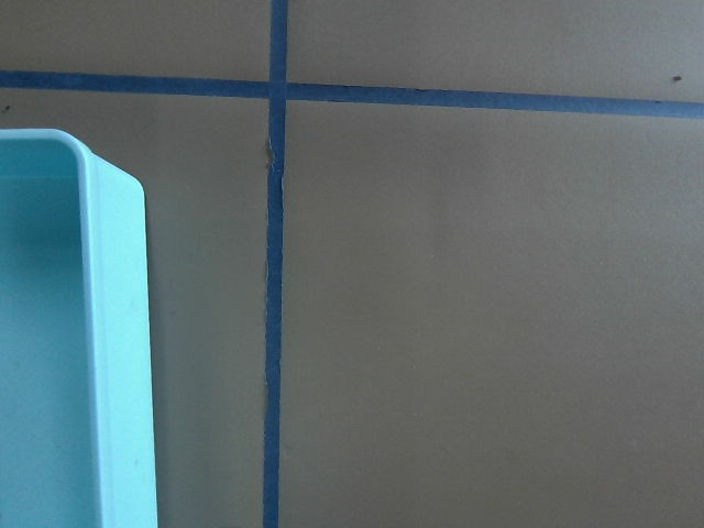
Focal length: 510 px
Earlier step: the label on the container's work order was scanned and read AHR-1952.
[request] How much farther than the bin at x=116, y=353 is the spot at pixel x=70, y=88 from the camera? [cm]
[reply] Depth difference is 5.4 centimeters.
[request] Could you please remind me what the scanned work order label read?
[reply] AHR-1952
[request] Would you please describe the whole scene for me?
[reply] A flat, brownish-grey surface is marked with two blue strips that cross near the top. Part of an open turquoise container is visible at the left edge, and a few tiny dark specks lie on the surface.
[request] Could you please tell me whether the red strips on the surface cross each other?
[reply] They cross, but they're blue.
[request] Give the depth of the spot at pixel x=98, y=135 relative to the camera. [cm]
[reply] Roughly 30.7 centimeters.
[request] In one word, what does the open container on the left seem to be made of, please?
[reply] Plastic
